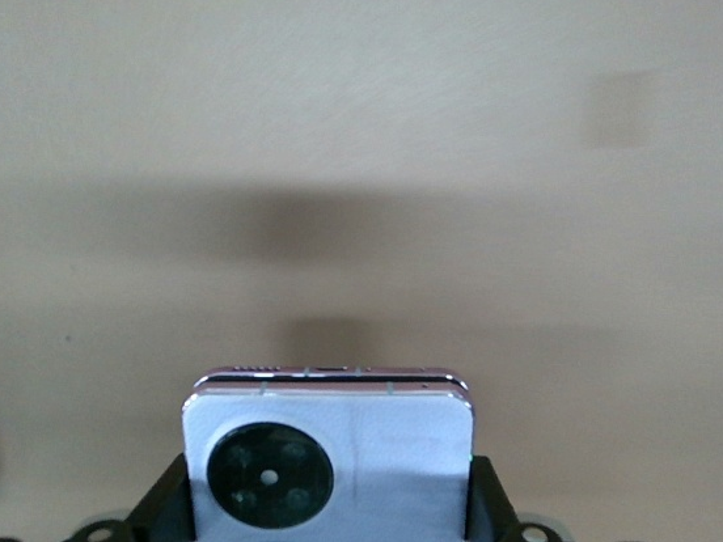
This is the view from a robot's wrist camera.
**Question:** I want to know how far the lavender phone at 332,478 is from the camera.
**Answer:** 5.1 inches

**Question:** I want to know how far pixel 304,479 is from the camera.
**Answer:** 5.1 inches

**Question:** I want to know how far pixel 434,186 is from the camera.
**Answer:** 8.1 inches

